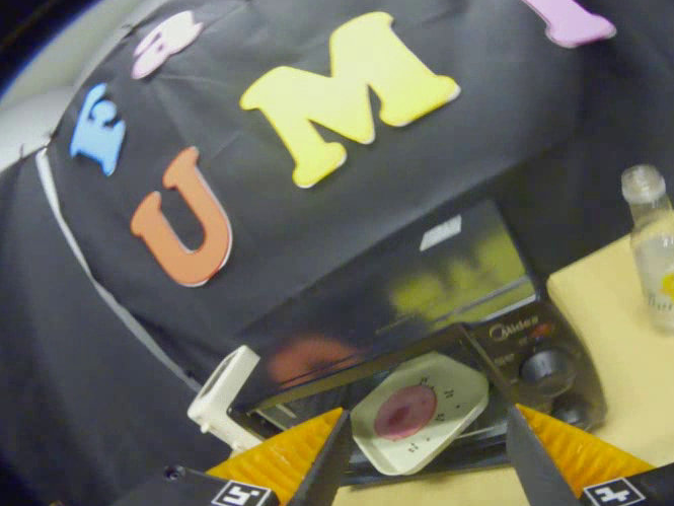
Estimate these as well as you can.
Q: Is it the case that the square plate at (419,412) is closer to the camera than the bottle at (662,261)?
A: No
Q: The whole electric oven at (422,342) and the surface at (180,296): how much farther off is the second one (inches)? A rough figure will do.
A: 26 inches
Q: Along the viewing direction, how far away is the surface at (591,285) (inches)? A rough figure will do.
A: 14 inches
